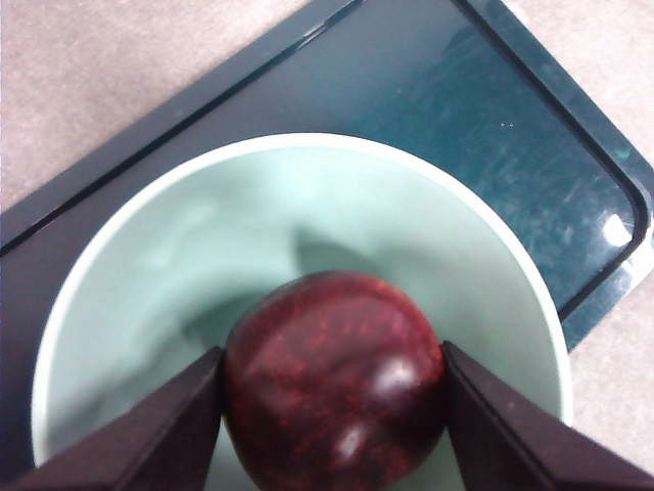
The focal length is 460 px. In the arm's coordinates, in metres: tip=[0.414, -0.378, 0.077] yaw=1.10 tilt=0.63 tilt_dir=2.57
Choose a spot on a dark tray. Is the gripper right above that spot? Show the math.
Dark tray: at (489, 114)
Spot straight below the gripper: (338, 357)
Offset right in the image: about 0.064 m
Offset up in the image: about 0.097 m
Image right, in the arm's axes = (cos(yaw), sin(yaw)) = (cos(1.10), sin(1.10)) = (0.454, 0.891)
Image up, in the arm's axes = (-sin(yaw), cos(yaw)) = (-0.891, 0.454)
Move = offset right * image right + offset up * image up = 0.064 * (0.454, 0.891) + 0.097 * (-0.891, 0.454) = (-0.057, 0.101) m
New position = tip + move = (0.414, -0.378) + (-0.057, 0.101) = (0.357, -0.277) m
Length of the move = sqrt((-0.057)^2 + 0.101^2) = 0.116 m
Lined up (within 0.02 m)? 0.116 >= 0.02, so no
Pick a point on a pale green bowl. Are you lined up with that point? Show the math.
Pale green bowl: at (152, 266)
Spot straight below the gripper: (338, 357)
Offset right in the image: about -0.052 m
Offset up in the image: about 0.025 m
Image right, in the arm's axes = (cos(yaw), sin(yaw)) = (cos(1.10), sin(1.10)) = (0.454, 0.891)
Image up, in the arm's axes = (-sin(yaw), cos(yaw)) = (-0.891, 0.454)
Move = offset right * image right + offset up * image up = -0.052 * (0.454, 0.891) + 0.025 * (-0.891, 0.454) = (-0.046, -0.035) m
New position = tip + move = (0.414, -0.378) + (-0.046, -0.035) = (0.368, -0.413) m
Length of the move = sqrt((-0.046)^2 + (-0.035)^2) = 0.058 m
Lined up (within 0.02 m)? 0.058 >= 0.02, so no
